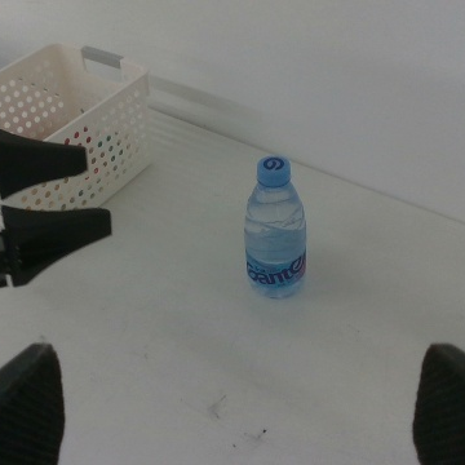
<question>Distance between end-effector fingertips and the bottle? Don't use digits.</question>
<answer>forty-four centimetres</answer>
<question>The blue cap — how far ahead of the fingertips along the approach axis? Don't use digits.</question>
<answer>forty-one centimetres</answer>
<question>which way to nudge the arm for the blue cap, left or right</question>
<answer>right</answer>
